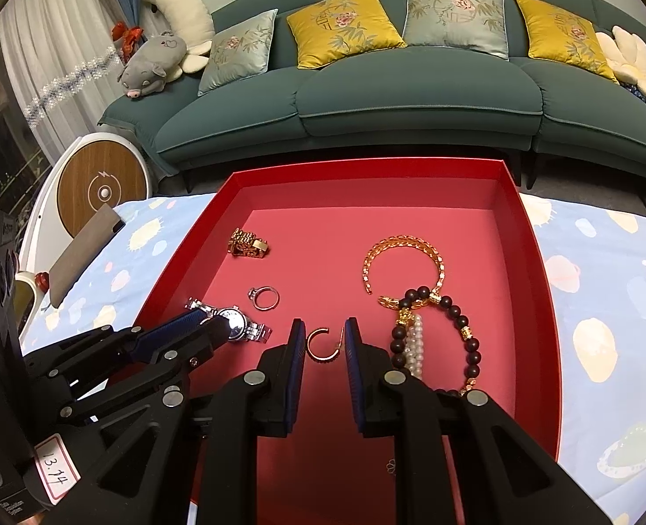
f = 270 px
I want the depth gap: how far behind the point at (340, 445) is the point at (122, 95)? -> roughly 28.6 inches
Estimate the real-world distance between the point at (122, 95) and the point at (425, 125). -> roughly 52.8 inches
How far away does the point at (147, 75) sit from the point where this was shot? -> roughly 30.3 inches
